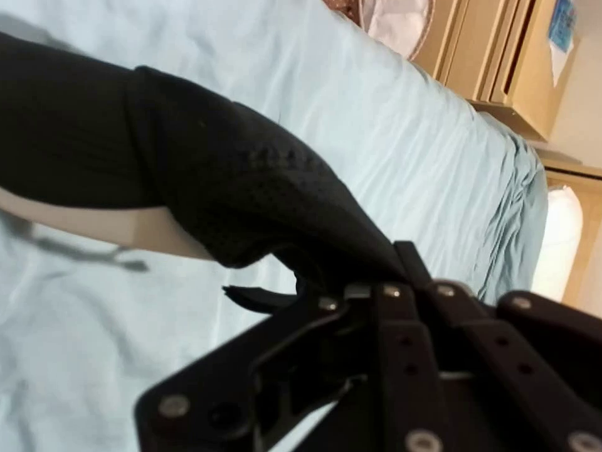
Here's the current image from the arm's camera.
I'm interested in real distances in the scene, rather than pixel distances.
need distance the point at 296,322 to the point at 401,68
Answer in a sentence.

They're about 597 mm apart.

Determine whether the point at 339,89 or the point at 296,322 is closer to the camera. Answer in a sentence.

That's the point at 296,322.

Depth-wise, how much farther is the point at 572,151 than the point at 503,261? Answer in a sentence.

The gap is 257 mm.

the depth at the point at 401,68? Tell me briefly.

Close to 637 mm.

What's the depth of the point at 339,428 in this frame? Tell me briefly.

Around 82 mm.

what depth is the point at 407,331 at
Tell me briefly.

Roughly 100 mm from the viewpoint.

